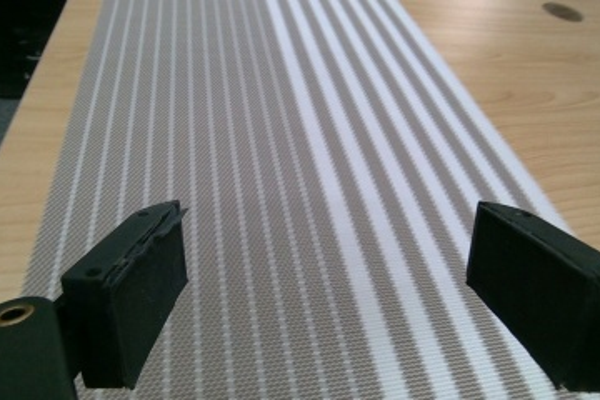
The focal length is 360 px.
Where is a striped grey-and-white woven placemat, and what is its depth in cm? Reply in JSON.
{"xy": [280, 112], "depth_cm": 25.8}
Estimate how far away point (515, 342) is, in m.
0.174
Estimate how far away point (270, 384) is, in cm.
15.1
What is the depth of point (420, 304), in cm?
18.1
